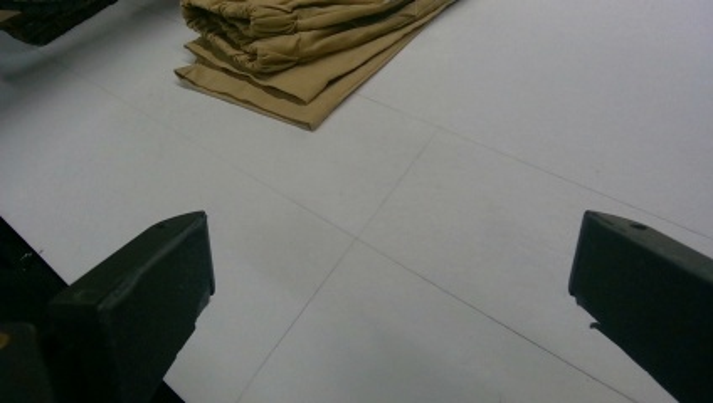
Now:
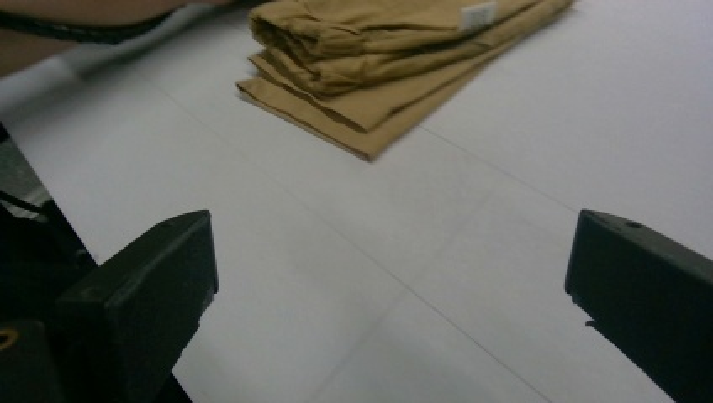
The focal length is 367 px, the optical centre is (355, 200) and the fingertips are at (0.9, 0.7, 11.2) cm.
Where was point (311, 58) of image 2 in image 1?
[247, 40]
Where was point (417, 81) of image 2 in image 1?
[351, 53]
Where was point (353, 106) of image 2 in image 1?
[292, 81]
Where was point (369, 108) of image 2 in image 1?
[307, 81]
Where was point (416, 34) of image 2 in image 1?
[345, 8]
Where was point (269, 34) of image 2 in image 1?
[203, 20]
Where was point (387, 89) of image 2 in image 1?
[323, 63]
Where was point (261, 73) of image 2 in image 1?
[199, 59]
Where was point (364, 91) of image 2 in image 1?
[301, 67]
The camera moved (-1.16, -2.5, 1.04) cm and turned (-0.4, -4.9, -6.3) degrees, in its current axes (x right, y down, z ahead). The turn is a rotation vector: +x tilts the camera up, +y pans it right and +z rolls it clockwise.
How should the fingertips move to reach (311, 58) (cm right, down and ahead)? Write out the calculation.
In image 1: (247, 40)
Lens distortion: small
Corrected for the turn = (247, 40) rotated by (0.4, 4.9, 6.3) degrees = (298, 31)
Parallax in y = 31 − 58 = -27 px
Pixels from centre = 31 − 200 = -169 px
Depth = (focal length × move down − pixels from centre × move ahead) / parallax = (367 × (-2.5) − (-169) × 1.04) / (-27) = (-917.5 − (-175.76)) / (-27) = -741.74 / (-27) = 27.5 cm
Right of the camera = (x − centre x) × depth / focal length = (311 − 355) × 27.5 / 367 = -3.3 cm
Down from the camera = (y − centre y) × depth / focal length = (58 − 200) × 27.5 / 367 = -10.6 cm
From the fingertips = (right, down, depth) − fingertips = (-3.3, -10.6, 27.5) − (0.9, 0.7, 11.2) = (-4.2, -11.3, 16.3) cm
Between the fingers? no
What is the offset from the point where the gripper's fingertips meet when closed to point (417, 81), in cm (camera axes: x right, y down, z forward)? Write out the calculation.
In image 1: (351, 53)
Lens distortion: small
Corrected for the turn = (351, 53) rotated by (0.4, 4.9, 6.3) degrees = (399, 52)
Parallax in y = 52 − 81 = -29 px
Pixels from centre = 52 − 200 = -148 px
Depth = (focal length × move down − pixels from centre × move ahead) / parallax = (367 × (-2.5) − (-148) × 1.04) / (-29) = (-917.5 − (-153.92)) / (-29) = -763.58 / (-29) = 26.3 cm
Right of the camera = (x − centre x) × depth / focal length = (417 − 355) × 26.3 / 367 = 4.4 cm
Down from the camera = (y − centre y) × depth / focal length = (81 − 200) × 26.3 / 367 = -8.5 cm
From the fingertips = (right, down, depth) − fingertips = (4.4, -8.5, 26.3) − (0.9, 0.7, 11.2) = (3.5, -9.2, 15.1) cm
Between the fingers? no
